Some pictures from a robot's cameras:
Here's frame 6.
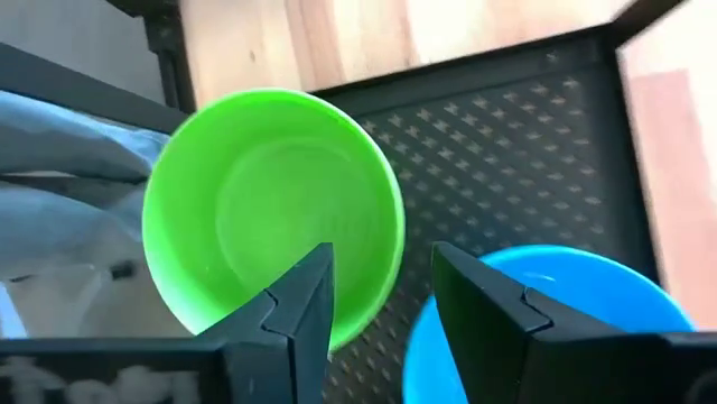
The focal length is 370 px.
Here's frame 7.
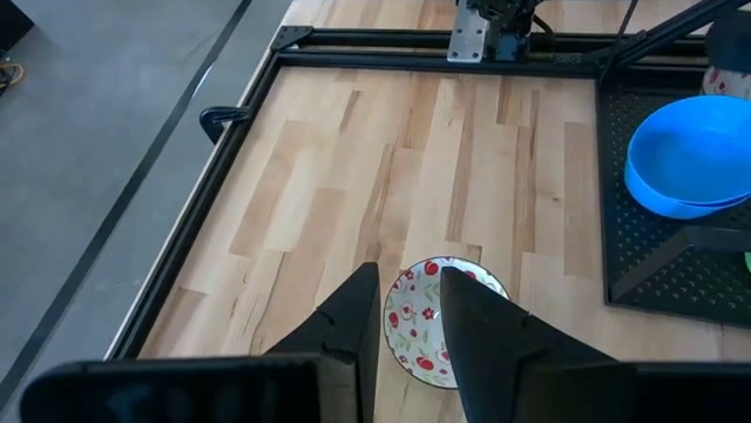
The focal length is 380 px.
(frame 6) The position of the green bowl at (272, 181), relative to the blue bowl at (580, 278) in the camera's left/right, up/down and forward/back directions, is 14.5 centimeters to the left, 4.5 centimeters up and 4.9 centimeters forward.
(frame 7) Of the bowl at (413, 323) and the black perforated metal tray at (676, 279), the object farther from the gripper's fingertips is the black perforated metal tray.
